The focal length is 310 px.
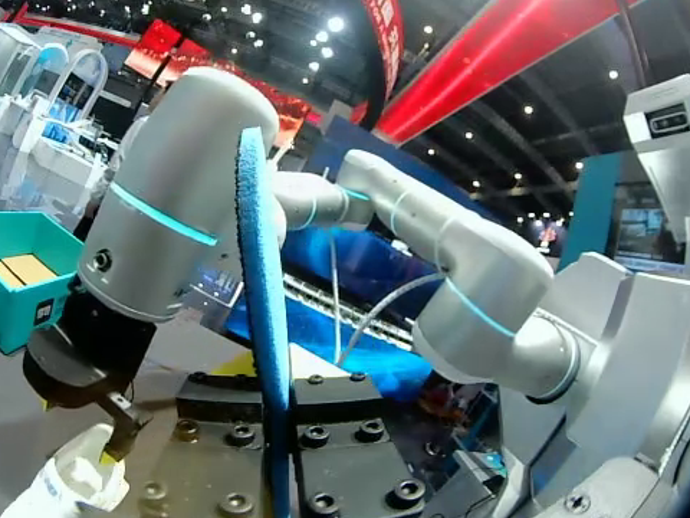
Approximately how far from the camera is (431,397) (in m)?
3.30

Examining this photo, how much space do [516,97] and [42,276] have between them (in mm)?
5931

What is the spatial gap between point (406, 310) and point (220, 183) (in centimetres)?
270.8

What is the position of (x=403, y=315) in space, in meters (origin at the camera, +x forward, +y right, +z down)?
(2.764, 0.547, 0.525)

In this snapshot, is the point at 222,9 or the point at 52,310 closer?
the point at 52,310

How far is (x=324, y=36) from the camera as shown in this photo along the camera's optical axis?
14.037ft

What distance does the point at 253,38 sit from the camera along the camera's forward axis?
4.79 m

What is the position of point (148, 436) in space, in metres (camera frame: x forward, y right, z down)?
(0.378, -0.317, 0.319)

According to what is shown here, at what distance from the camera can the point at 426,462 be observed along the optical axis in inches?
80.53

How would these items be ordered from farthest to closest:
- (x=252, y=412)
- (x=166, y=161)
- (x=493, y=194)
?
1. (x=493, y=194)
2. (x=166, y=161)
3. (x=252, y=412)

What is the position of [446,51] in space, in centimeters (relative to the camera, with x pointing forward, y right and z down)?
(381.6, 176.4, -318.0)

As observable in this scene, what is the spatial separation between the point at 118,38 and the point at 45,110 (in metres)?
2.57

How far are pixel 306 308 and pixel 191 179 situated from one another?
225.7 centimetres

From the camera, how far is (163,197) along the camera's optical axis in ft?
0.54

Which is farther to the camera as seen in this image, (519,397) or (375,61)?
(375,61)

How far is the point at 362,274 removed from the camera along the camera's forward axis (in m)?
2.57

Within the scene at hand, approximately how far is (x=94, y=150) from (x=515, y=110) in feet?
24.29

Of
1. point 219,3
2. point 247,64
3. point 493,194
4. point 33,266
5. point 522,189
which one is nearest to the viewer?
point 33,266

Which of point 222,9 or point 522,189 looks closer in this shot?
point 222,9

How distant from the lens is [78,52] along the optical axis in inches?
105.81

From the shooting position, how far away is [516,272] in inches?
11.74

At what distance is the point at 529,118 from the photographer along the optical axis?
4.36 m

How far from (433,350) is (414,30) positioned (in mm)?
5354
